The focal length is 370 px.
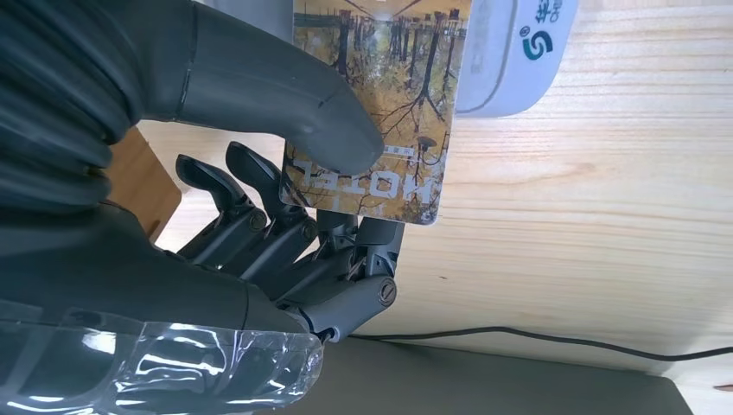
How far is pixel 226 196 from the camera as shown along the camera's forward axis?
0.564ft

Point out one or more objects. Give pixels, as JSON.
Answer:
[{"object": "white card reader", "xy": [510, 53]}]

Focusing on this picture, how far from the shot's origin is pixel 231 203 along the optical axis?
0.171 meters
